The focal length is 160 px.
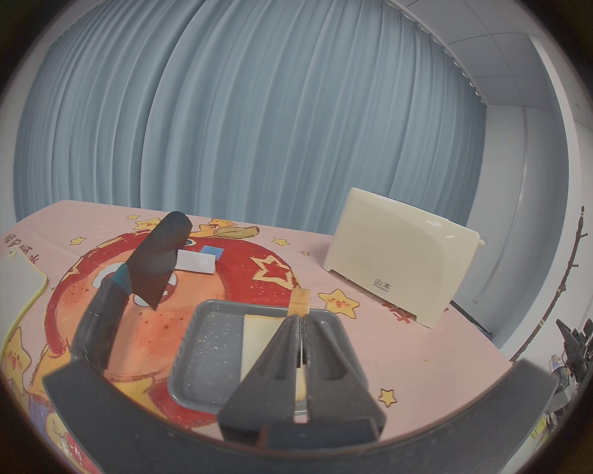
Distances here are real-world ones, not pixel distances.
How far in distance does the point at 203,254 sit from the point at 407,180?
139.7 centimetres

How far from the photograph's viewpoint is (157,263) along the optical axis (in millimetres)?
139

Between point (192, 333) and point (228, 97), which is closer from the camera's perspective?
point (192, 333)

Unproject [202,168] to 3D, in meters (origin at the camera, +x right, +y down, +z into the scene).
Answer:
(-0.519, -0.380, 0.770)

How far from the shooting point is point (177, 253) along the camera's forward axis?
18.8 centimetres

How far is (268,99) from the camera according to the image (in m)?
0.69

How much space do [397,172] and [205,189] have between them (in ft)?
4.22

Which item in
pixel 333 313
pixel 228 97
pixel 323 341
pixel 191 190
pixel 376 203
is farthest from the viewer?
pixel 191 190

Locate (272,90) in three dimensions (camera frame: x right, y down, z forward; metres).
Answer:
(-0.129, -0.787, 0.671)

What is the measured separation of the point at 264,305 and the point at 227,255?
0.438 ft

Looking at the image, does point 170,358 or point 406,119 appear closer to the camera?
point 170,358

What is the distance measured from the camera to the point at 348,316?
19.6 cm

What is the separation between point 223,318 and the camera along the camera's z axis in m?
0.14

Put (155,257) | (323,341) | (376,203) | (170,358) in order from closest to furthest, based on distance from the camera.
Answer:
(323,341)
(170,358)
(155,257)
(376,203)

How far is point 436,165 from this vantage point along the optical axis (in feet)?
3.49

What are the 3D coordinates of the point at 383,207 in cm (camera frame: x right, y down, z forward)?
(12.9, -4.4, 21.8)

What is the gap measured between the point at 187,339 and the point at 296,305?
0.340 feet

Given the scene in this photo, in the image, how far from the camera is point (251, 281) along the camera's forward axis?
219 millimetres

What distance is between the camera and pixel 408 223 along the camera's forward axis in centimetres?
19.7

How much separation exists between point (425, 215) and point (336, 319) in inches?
7.18

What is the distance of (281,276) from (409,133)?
138.2cm

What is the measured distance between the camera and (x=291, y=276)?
9.99 inches

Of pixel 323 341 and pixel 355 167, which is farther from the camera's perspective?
pixel 355 167
